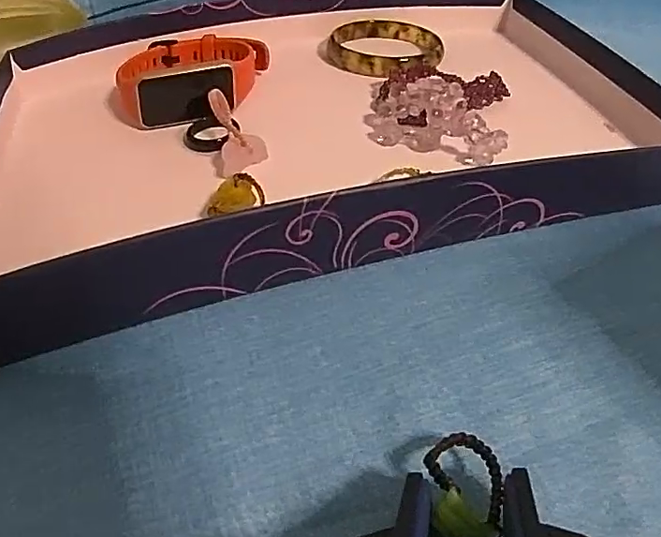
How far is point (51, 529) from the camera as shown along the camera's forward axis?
0.117 meters

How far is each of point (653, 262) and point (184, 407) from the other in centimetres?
16.2

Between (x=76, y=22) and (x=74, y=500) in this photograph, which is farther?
(x=76, y=22)

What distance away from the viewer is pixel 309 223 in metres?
0.159

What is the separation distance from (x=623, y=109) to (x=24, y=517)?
29.2 centimetres

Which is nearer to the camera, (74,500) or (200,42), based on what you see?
(74,500)

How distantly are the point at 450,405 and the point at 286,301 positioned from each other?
57mm

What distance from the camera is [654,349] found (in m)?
0.154

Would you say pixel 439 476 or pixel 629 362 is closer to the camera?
pixel 439 476

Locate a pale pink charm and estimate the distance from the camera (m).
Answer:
(242, 155), 0.212 m

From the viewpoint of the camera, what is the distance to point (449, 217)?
0.175m

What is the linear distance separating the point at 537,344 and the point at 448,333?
0.026 metres

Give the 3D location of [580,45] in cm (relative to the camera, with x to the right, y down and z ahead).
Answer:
(12.7, -12.5, 27.5)

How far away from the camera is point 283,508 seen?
122mm

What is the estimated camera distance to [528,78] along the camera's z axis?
0.939 ft

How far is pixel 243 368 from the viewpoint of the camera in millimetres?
151

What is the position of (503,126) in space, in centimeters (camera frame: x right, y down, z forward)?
(7.4, -6.4, 24.3)

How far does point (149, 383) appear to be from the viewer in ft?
0.484
